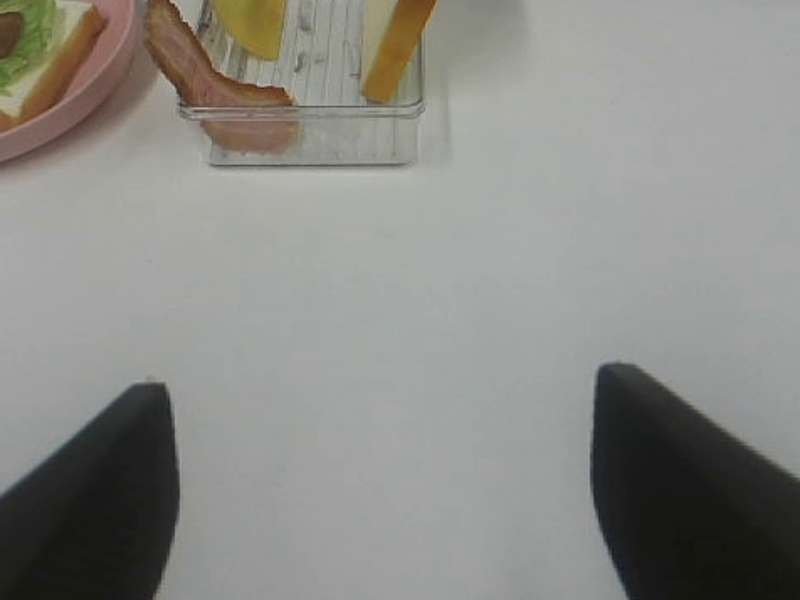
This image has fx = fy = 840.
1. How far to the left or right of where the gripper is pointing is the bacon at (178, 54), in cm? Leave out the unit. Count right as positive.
-9.4
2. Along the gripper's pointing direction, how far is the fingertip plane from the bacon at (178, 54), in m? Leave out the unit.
0.341
